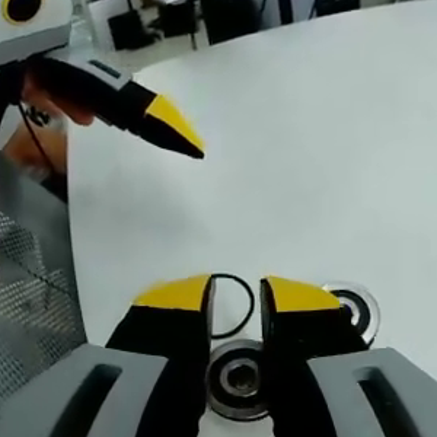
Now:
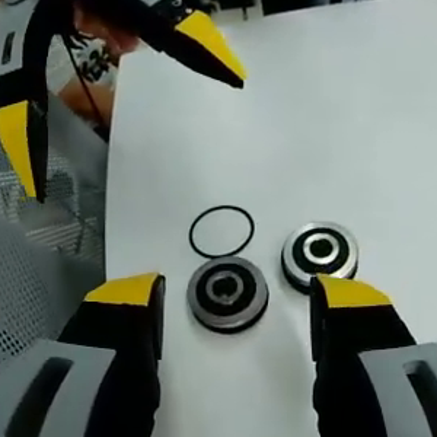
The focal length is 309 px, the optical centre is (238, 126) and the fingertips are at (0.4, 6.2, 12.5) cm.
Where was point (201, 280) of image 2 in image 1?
[214, 369]
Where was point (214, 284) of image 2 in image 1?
[229, 374]
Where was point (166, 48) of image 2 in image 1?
[130, 126]
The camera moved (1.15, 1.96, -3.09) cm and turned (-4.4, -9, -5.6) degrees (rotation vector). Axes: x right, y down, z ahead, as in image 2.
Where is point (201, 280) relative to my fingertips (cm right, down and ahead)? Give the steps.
Match in image 1: (214, 369)
Lens distortion: too large to triangulate
Estimated depth ≈ 14.9 cm
Right of the camera ≈ -1.9 cm
Down from the camera ≈ 8.2 cm
From the fingertips = (right, down, depth) - fingertips = (-1.9, 8.2, 14.9) - (0.4, 6.2, 12.5) = (-2.3, 2.0, 2.4) cm
Would the fingertips close on that exact spot? no
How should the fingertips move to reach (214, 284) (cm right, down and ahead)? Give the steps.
Match in image 1: (229, 374)
Lens distortion: too large to triangulate
Estimated depth ≈ 14.5 cm
Right of the camera ≈ -1.2 cm
Down from the camera ≈ 8.2 cm
From the fingertips = (right, down, depth) - fingertips = (-1.2, 8.2, 14.5) - (0.4, 6.2, 12.5) = (-1.6, 2.0, 2.0) cm
Would the fingertips close on that exact spot? no
